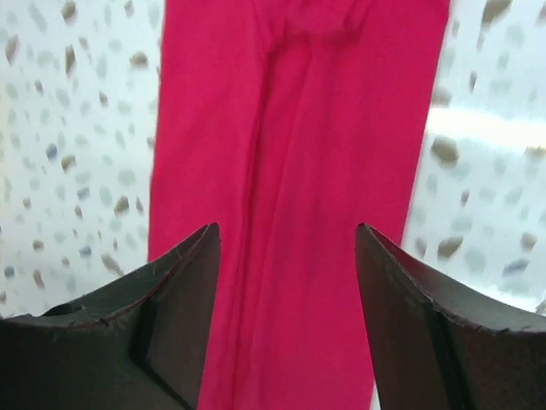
> Along the gripper's forward direction, how far do the fingertips have left to the pink cloth seen at x=304, y=33? Give it in centimeters. No need to be exact. Reply in plain English.
20 centimetres from the fingertips.
> Left or right: which way must the jaws travel to line up with the pink cloth seen at x=304, y=33? Reply in plain English.
Going by the photo, right.
